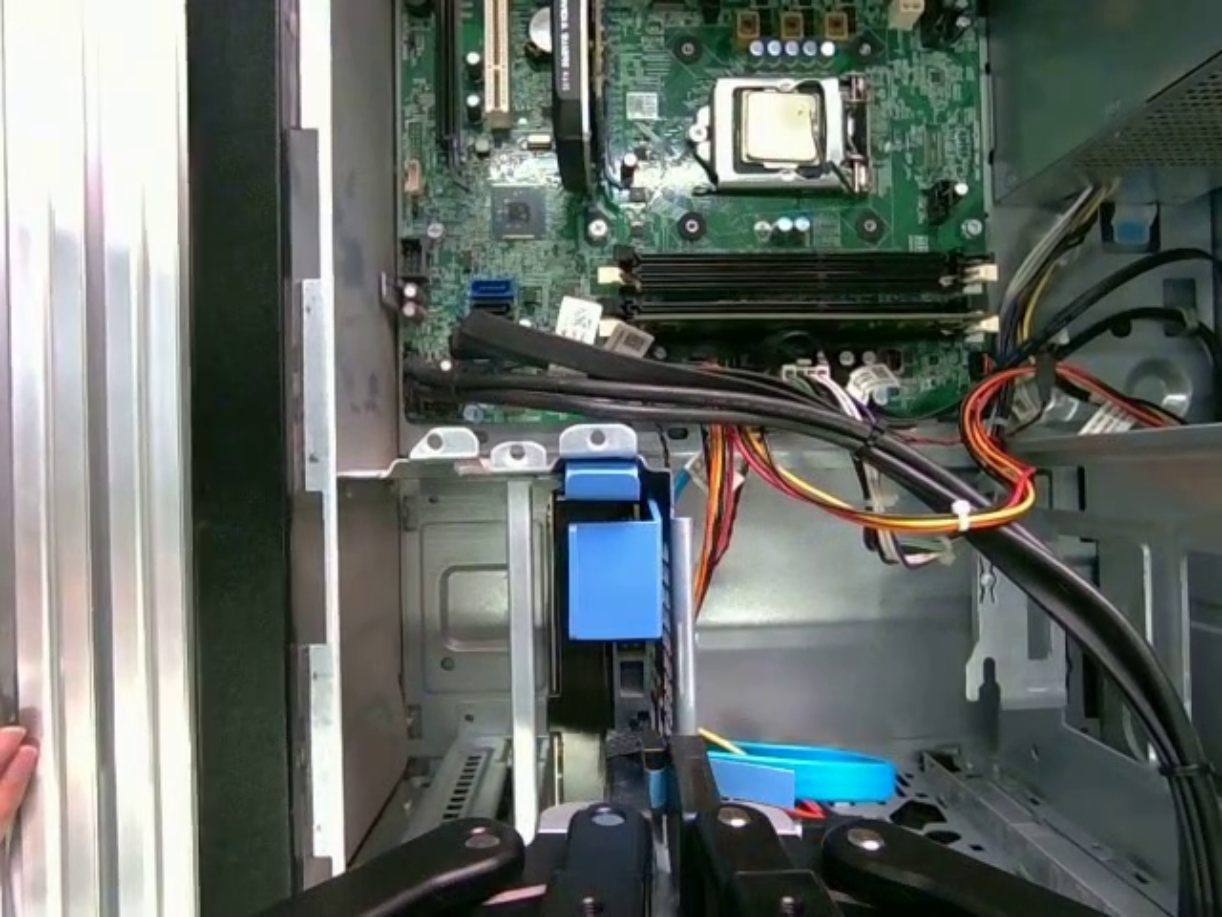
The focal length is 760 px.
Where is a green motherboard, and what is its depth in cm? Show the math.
Location: (485, 211)
Edge pixels: (401, 179), (984, 179)
Span in pixels = 984 - 401 = 583 px
Physical span ≈ 24.3 cm
Distance = focal length · physical span / span in pixels = 760 · 24.3 / 583 = 31.7 cm
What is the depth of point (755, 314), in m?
0.302
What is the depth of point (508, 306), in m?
0.301
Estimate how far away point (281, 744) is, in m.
0.149
